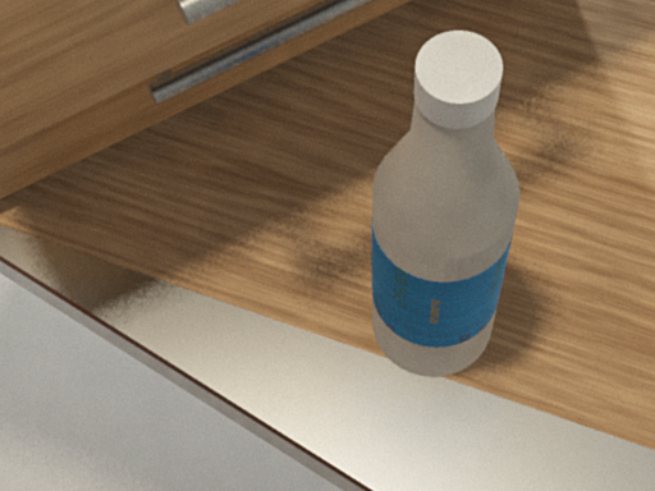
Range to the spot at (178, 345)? 669 millimeters
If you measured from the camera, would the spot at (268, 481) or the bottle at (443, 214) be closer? the bottle at (443, 214)
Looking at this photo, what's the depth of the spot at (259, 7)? 524 millimeters
